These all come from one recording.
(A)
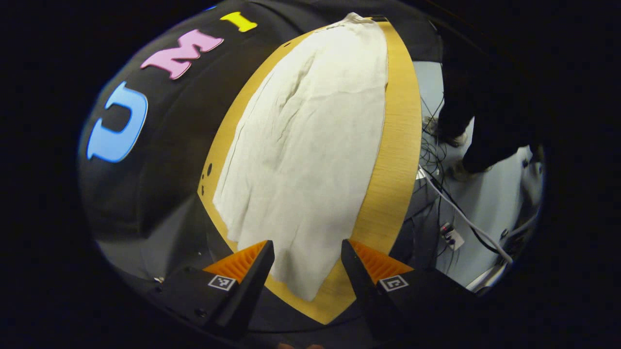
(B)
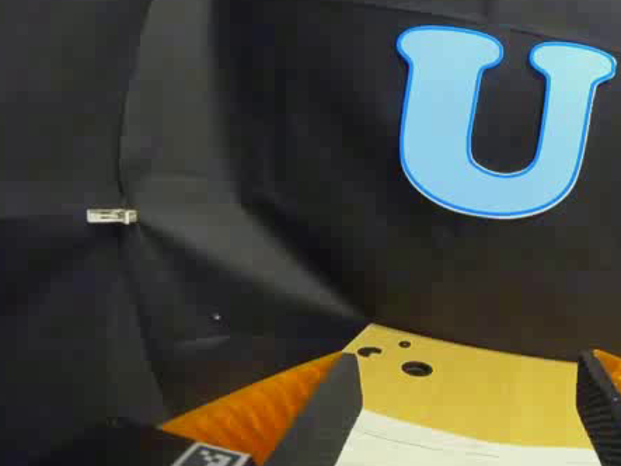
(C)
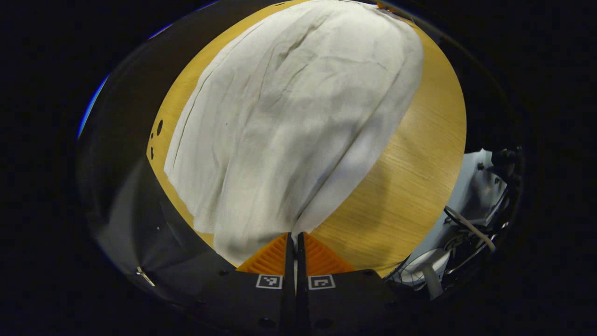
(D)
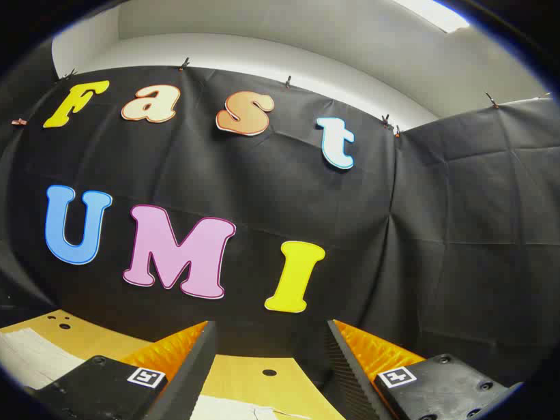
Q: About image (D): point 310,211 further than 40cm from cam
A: yep
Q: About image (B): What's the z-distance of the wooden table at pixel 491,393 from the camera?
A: ~66cm
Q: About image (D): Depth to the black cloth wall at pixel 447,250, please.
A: ~69cm
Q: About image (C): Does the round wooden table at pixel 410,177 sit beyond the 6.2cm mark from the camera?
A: yep
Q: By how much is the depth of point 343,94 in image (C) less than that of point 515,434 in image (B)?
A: 42cm
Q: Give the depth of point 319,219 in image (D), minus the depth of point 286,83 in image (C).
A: 69cm
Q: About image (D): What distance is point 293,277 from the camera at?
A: ~77cm
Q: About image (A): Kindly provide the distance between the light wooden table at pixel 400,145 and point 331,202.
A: ~10cm
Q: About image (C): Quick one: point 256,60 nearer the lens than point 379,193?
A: nope
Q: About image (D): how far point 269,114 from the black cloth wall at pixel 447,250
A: ~97cm
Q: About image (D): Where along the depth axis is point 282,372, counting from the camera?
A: ~59cm
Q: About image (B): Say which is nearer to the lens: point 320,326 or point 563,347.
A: point 563,347
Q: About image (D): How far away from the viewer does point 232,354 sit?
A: ~65cm
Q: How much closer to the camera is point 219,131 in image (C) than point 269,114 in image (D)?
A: 66cm
